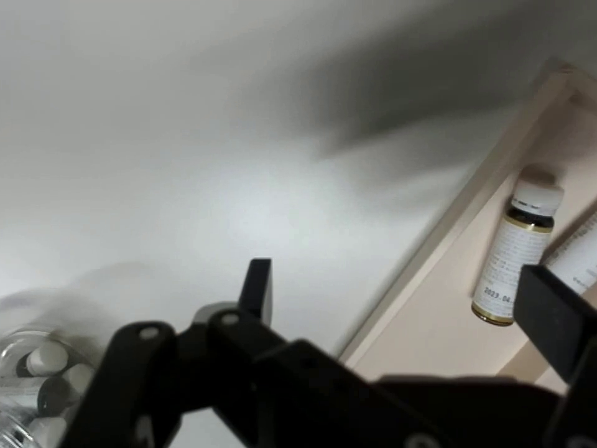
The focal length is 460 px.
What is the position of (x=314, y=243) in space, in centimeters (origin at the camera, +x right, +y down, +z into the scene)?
(1.0, 1.2, 27.0)

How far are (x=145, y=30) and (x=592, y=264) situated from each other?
26.0cm

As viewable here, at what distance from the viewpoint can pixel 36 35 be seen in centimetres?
25.4

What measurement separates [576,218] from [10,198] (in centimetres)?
33.2

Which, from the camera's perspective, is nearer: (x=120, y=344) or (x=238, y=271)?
(x=120, y=344)

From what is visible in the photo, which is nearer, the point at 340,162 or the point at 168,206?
the point at 340,162

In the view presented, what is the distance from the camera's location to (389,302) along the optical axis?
0.876 feet

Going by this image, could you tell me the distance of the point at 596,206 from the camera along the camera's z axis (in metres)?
0.236

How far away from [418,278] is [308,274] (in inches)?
2.56

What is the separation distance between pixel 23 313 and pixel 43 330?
0.017 m

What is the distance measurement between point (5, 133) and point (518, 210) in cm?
29.2

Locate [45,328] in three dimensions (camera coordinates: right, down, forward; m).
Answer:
(-0.173, 0.072, 0.319)

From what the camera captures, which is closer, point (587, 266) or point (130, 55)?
point (587, 266)

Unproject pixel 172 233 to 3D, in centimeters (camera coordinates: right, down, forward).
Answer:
(-7.7, 0.6, 28.2)

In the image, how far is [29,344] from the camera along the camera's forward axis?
0.311m

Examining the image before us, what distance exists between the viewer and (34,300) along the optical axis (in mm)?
313

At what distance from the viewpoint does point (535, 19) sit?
8.50 inches

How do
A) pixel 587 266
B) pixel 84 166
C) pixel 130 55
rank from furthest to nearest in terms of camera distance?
pixel 84 166, pixel 130 55, pixel 587 266

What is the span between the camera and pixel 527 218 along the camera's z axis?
22.5 cm

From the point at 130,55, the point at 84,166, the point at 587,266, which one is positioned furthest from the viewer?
the point at 84,166

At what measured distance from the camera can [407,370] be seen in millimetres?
286

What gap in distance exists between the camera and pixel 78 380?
0.293m

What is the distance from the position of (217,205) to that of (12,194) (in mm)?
131
